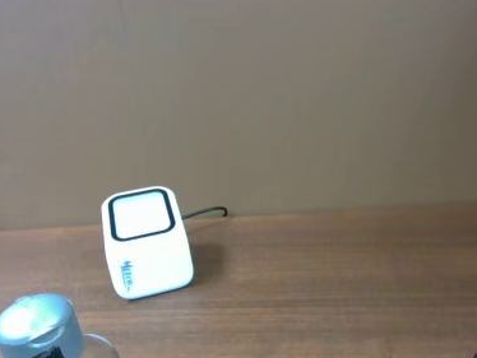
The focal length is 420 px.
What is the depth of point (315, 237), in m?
0.551
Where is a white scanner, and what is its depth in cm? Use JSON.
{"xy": [149, 264], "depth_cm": 45.0}
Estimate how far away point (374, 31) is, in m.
0.507
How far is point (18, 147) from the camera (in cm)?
61.6
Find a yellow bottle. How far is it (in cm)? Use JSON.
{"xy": [36, 325], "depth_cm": 16.7}
